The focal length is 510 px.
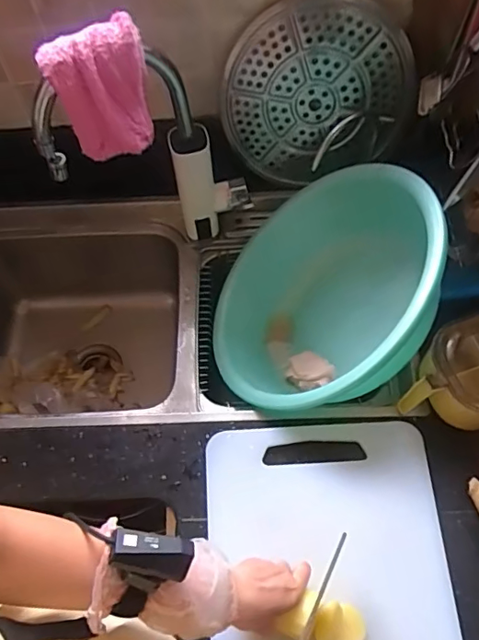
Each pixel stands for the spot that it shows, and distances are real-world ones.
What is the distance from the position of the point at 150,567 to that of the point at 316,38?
704mm

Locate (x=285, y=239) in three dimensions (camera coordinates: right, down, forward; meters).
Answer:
(0.077, -0.127, 0.900)

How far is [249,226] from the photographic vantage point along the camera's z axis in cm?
92.9

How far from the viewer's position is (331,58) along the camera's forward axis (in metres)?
0.782

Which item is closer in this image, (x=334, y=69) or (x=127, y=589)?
(x=127, y=589)

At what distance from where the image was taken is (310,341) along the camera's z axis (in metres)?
0.871

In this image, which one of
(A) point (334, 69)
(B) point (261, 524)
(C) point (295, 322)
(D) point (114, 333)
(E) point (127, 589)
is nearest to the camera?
(E) point (127, 589)

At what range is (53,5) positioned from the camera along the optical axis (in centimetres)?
72.1

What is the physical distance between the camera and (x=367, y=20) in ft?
2.448

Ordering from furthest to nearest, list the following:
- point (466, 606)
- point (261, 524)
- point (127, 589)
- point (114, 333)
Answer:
point (114, 333), point (261, 524), point (466, 606), point (127, 589)

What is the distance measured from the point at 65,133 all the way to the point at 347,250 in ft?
1.634

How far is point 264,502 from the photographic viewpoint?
0.691m

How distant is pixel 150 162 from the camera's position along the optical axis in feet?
2.936

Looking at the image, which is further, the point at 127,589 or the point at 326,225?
the point at 326,225

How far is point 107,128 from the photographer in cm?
64.1

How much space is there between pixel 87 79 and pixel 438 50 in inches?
20.20

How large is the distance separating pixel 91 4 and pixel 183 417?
550 mm

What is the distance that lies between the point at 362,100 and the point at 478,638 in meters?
0.750

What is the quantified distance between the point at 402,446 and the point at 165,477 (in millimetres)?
326

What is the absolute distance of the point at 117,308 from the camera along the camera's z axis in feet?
3.583

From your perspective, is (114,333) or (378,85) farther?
(114,333)

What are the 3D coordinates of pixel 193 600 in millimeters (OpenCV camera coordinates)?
(-42, 255, 432)

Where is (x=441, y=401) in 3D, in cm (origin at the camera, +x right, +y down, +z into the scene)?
(26.4, 11.1, 66.5)
